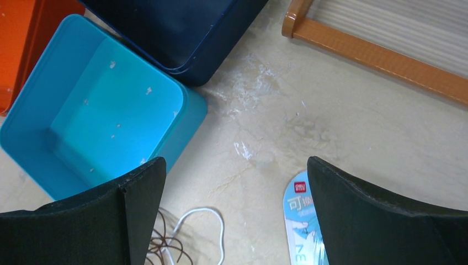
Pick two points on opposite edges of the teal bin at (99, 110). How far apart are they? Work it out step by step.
Actual size ~ 19.0 cm
Opposite edges: (49, 195), (141, 58)
Size in the image = sqrt((141 - 49)**2 + (195 - 58)**2) = 165 px
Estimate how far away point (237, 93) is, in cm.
27.8
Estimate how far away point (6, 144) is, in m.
0.281
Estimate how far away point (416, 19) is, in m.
0.238
